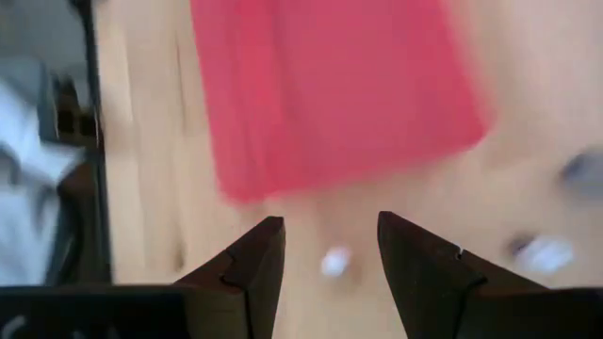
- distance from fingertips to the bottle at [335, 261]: 16 cm
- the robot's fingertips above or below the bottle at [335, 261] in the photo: above
